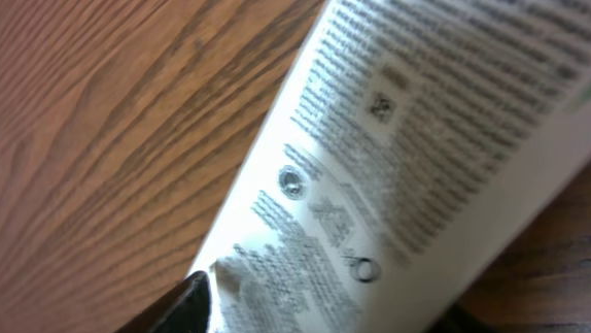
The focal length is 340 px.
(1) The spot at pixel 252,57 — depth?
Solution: about 0.110 meters
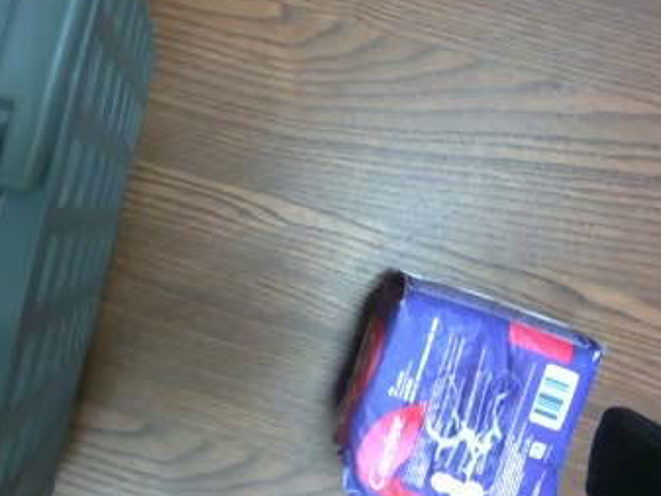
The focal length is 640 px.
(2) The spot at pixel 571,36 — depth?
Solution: about 0.428 meters
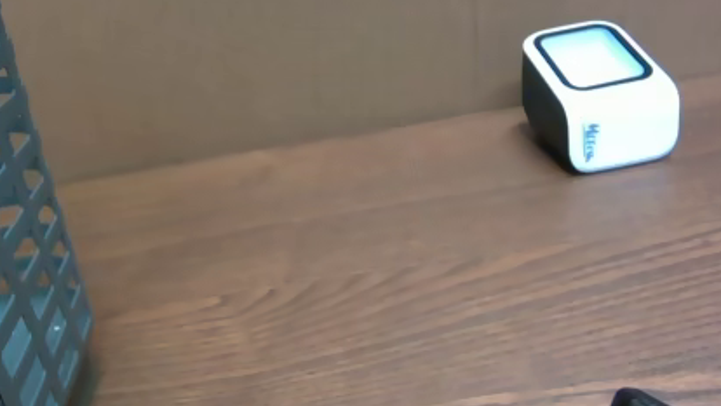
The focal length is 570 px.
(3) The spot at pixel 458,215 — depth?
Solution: about 0.456 meters
